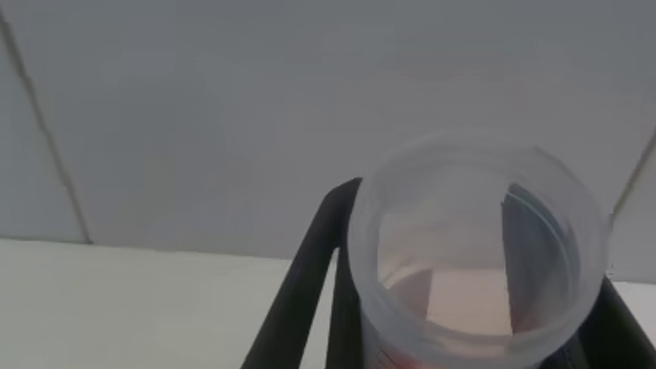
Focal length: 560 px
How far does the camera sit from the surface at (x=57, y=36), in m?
0.341 m
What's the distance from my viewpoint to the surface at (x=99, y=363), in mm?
379 mm
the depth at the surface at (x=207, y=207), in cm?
42.2 cm
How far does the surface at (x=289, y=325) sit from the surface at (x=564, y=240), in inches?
1.9 in
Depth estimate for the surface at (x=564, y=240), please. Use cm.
9.1 cm
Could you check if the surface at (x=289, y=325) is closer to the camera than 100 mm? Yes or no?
yes
